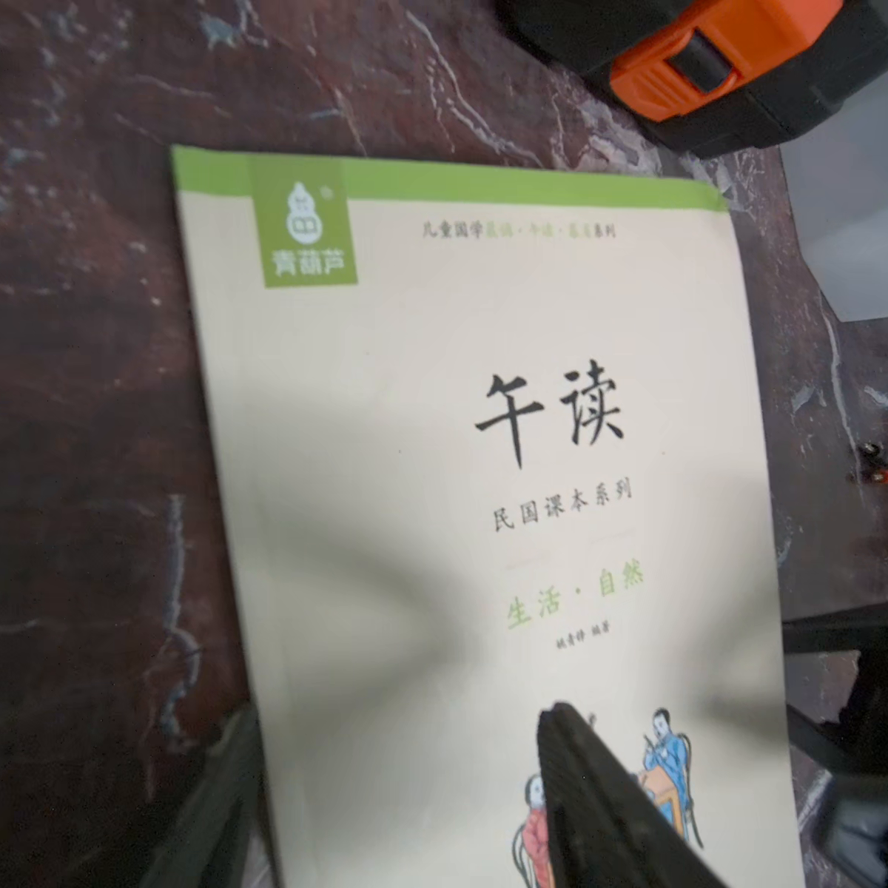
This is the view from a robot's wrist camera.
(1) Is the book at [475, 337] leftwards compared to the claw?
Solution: no
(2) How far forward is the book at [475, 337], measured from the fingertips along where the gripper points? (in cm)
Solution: 5.5
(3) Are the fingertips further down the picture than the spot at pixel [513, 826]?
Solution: no
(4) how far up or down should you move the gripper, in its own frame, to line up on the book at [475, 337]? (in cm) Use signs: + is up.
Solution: 5.5
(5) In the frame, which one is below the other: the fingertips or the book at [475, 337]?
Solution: the fingertips
